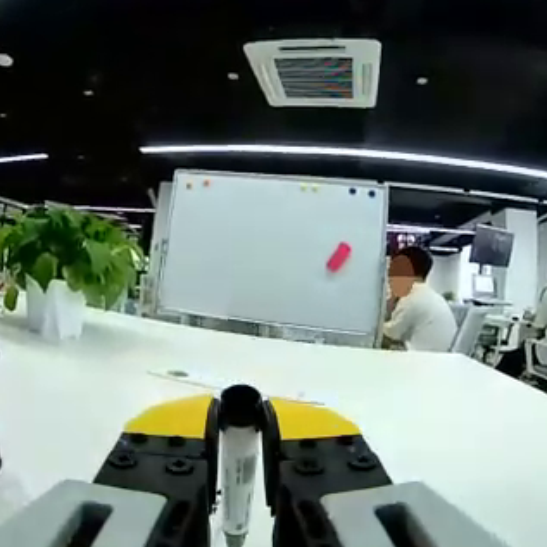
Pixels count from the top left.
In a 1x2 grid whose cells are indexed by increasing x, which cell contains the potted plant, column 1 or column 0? column 0
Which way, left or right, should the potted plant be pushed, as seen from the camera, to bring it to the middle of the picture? right
